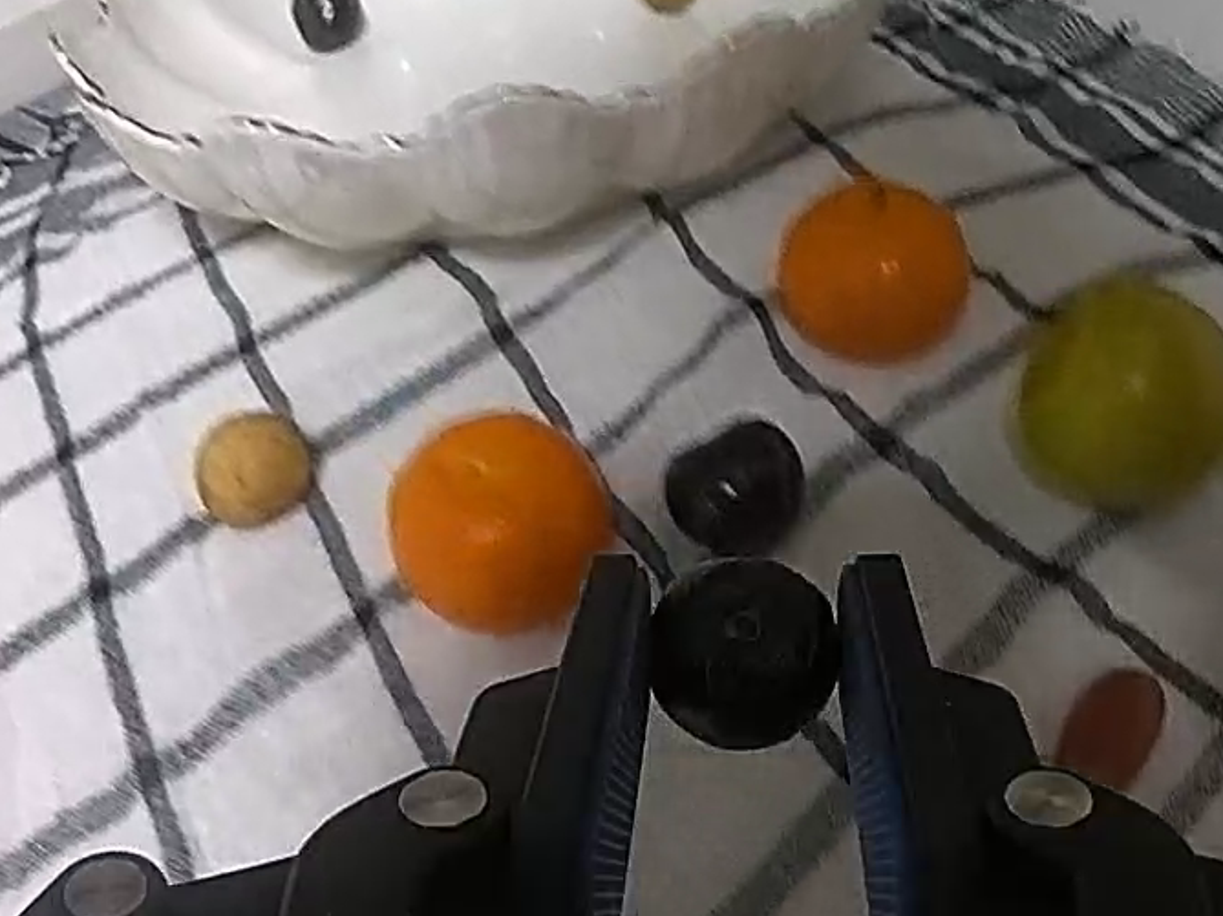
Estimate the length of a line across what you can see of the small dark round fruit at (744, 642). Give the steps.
Physical size ~ 2.1 cm
Edges: (744, 560), (744, 750)
Size in pixels = 750 - 560 = 190 px
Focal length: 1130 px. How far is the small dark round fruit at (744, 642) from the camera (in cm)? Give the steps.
Distance from the camera = focal length * physical size / size in pixels = 1130 * 2.1 / 190 = 12.5 cm
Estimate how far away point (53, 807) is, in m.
0.183
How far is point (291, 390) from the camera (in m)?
0.277
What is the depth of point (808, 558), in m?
0.229
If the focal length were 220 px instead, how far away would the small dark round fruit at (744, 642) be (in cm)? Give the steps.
Distance from the camera = focal length * physical size / size in pixels = 220 * 2.1 / 190 = 2.4 cm
